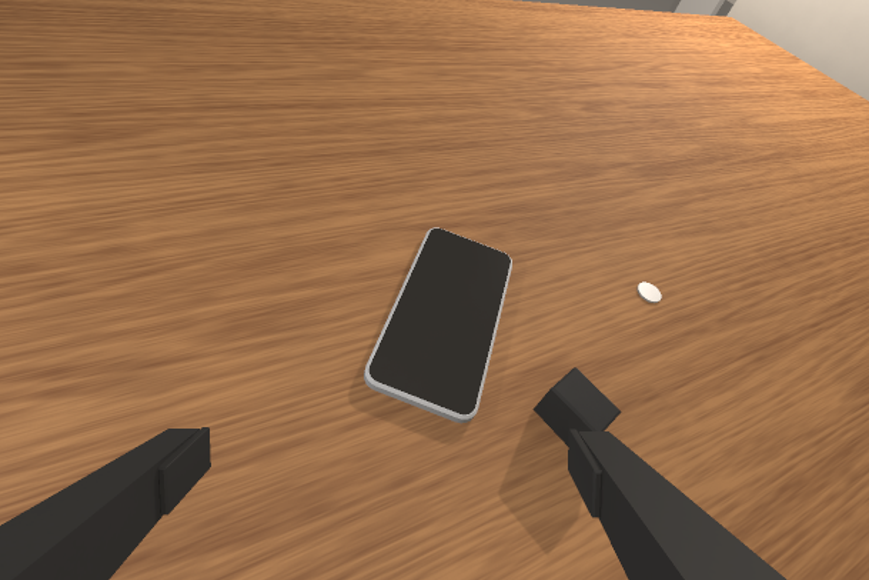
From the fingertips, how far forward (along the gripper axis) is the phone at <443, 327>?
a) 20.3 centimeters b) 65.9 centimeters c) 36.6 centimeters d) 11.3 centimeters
a
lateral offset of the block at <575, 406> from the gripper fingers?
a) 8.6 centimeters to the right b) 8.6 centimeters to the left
a
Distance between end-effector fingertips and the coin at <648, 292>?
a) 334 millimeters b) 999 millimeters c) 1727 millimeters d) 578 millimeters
a
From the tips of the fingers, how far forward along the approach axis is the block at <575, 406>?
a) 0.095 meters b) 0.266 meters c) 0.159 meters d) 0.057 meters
c
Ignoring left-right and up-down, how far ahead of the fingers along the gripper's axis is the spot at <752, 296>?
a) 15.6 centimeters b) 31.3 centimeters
b
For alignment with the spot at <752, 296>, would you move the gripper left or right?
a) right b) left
a
